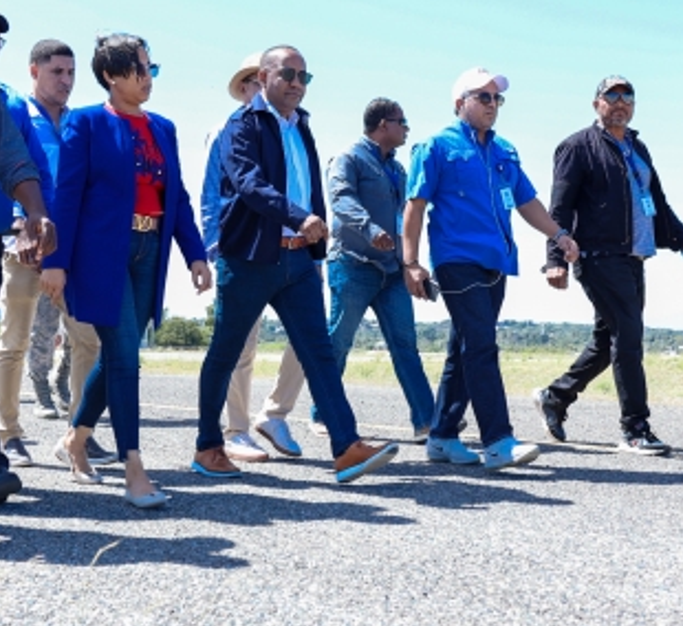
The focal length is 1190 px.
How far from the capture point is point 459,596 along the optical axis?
3.66m

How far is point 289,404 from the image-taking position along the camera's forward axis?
7.79 metres

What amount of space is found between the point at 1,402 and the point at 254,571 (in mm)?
3412

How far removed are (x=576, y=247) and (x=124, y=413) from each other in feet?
10.8

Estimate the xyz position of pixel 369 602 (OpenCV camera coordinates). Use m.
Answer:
(0.08, 0.85, 3.54)

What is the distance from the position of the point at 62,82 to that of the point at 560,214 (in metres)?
3.29

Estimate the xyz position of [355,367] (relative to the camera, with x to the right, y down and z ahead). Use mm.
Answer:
(200, 781, 17370)

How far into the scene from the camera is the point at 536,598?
3.68m

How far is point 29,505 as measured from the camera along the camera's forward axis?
5282mm

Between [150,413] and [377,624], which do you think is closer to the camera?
[377,624]

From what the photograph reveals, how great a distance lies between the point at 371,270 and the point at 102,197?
2.78 m

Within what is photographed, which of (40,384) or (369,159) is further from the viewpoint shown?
(40,384)

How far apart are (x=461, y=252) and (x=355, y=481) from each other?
1.47 meters

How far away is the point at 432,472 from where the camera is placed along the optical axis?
21.9 ft

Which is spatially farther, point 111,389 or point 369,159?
point 369,159

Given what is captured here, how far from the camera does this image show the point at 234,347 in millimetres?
6216

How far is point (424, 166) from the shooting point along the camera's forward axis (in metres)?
6.85

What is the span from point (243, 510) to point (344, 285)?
2863mm

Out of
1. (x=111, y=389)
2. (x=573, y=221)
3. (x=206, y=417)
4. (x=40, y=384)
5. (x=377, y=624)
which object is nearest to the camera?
(x=377, y=624)

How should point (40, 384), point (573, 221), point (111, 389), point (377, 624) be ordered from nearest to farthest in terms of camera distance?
point (377, 624) → point (111, 389) → point (573, 221) → point (40, 384)

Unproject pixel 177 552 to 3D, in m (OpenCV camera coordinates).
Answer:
(-0.58, 0.84, 4.19)

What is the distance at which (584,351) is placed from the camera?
8.29 m

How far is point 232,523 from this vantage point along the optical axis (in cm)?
481
